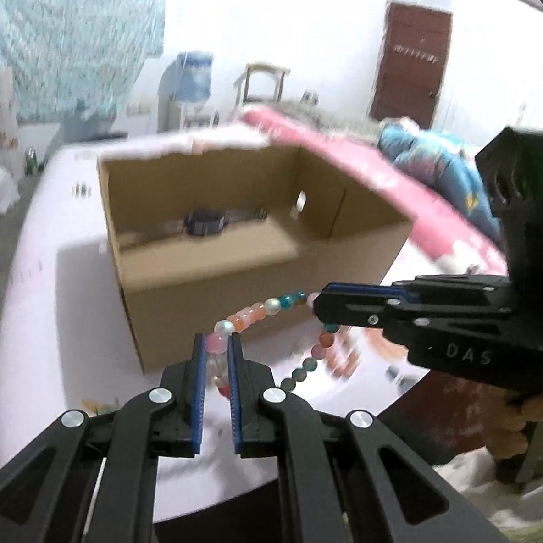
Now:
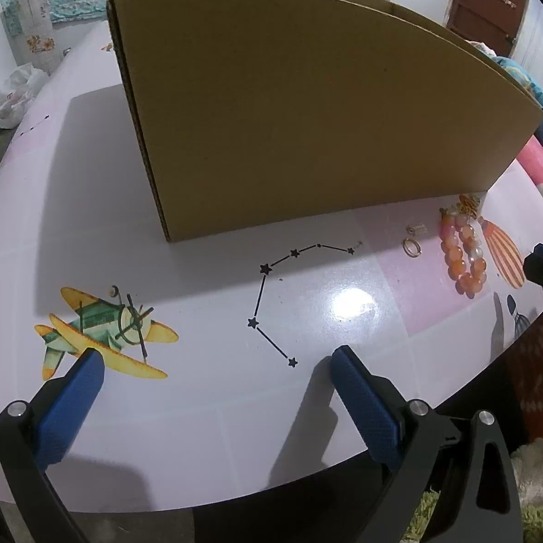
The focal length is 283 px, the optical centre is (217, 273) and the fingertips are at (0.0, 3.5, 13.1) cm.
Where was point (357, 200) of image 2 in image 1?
[255, 334]
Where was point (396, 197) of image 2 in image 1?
[285, 325]
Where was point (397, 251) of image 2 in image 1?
[286, 359]
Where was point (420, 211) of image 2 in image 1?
[307, 328]
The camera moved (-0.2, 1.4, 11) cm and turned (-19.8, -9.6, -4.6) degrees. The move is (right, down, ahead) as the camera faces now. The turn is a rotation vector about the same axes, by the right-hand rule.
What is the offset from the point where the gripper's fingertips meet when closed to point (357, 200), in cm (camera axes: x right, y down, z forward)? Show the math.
Same point in image 1: (255, 334)
Lens distortion: too large to triangulate
Depth by eye ≈ 14.1 cm
Right of the camera ≈ 7.9 cm
Down from the camera ≈ -4.1 cm
Offset = (right, down, depth) - fingertips = (7.9, -4.1, 14.1) - (0.0, 3.5, 13.1) = (7.9, -7.6, 1.0) cm
If I closed now, would that point be between the fingertips? no
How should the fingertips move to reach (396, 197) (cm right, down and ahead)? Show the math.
Same point in image 1: (285, 325)
Lens distortion: too large to triangulate
Depth by eye ≈ 14.8 cm
Right of the camera ≈ 11.3 cm
Down from the camera ≈ -4.8 cm
Offset = (right, down, depth) - fingertips = (11.3, -4.8, 14.8) - (0.0, 3.5, 13.1) = (11.3, -8.3, 1.7) cm
If I closed now, would that point be between the fingertips? no
